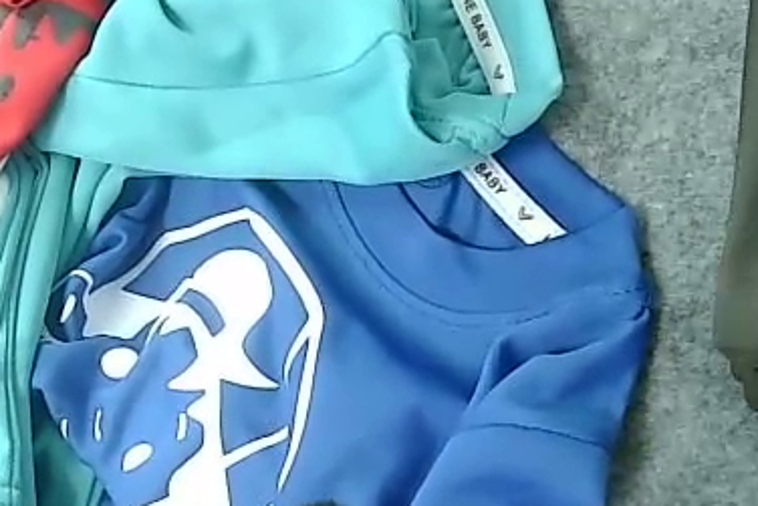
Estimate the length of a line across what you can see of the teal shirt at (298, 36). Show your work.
Actual size ≈ 13.9 cm
Edge pixels: (97, 36), (551, 36)
Apparent size = 551 − 97 = 454 px
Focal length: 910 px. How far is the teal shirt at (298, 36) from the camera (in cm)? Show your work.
Depth = focal length × actual size / apparent size = 910 × 13.9 / 454 = 27.9 cm
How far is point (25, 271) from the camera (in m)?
0.291
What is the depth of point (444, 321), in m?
0.276
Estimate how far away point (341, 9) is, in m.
0.253
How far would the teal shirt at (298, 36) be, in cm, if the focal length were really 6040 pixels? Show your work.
Depth = focal length × actual size / apparent size = 6040 × 13.9 / 454 = 184.9 cm
